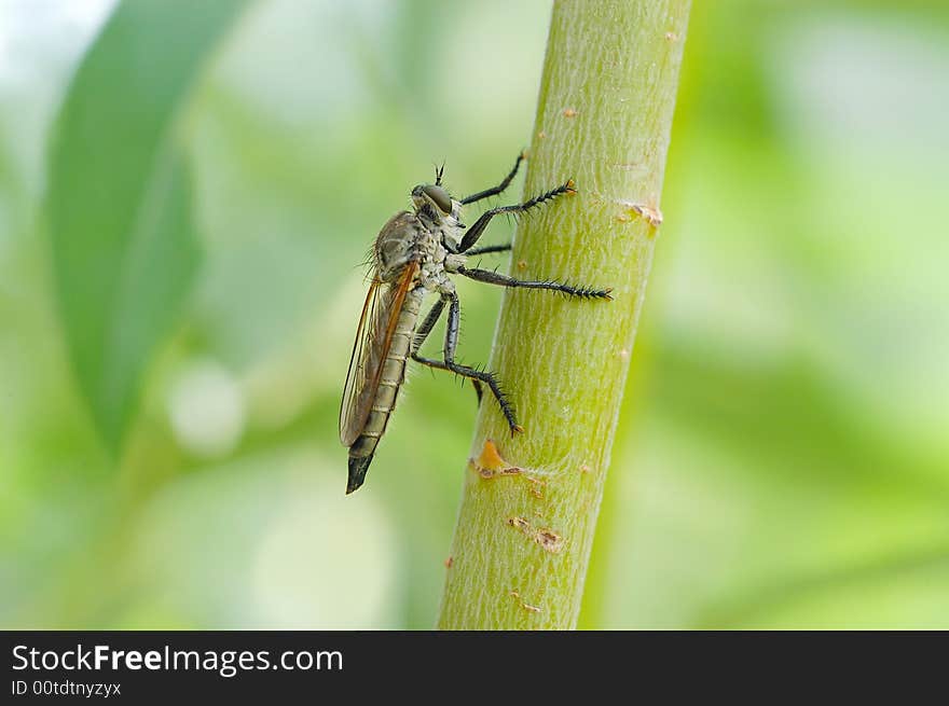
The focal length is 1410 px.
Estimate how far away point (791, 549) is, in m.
0.10
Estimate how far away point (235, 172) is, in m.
0.10
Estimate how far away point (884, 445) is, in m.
0.10
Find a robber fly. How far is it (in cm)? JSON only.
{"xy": [398, 308], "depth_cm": 8.7}
